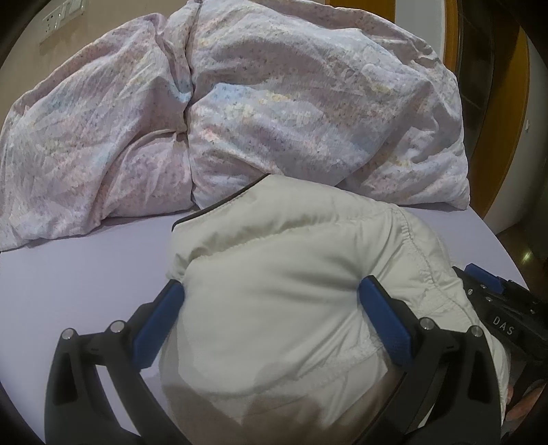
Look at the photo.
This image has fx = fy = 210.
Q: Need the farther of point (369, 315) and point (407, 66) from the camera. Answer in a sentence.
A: Given point (369, 315) and point (407, 66), the farther one from the lens is point (407, 66).
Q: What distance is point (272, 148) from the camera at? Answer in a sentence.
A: Seen from the camera, point (272, 148) lies at a depth of 25.2 centimetres.
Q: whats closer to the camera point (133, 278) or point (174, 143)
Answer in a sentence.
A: Point (133, 278) and point (174, 143) differ in depth, and the closer of them is point (133, 278).
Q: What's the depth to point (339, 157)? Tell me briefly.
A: The picture puts point (339, 157) at a depth of 26.7 centimetres.
